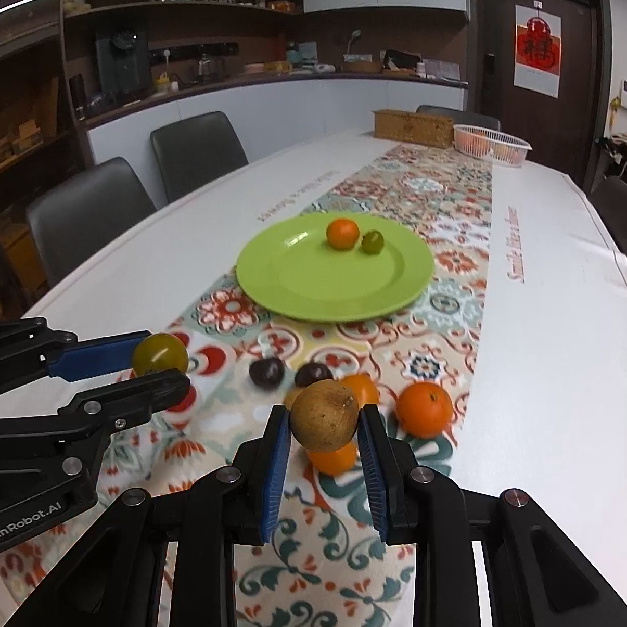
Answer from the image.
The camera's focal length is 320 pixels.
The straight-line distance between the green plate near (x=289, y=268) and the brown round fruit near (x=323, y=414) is 27 centimetres.
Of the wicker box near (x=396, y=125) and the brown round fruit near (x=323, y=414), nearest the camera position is the brown round fruit.
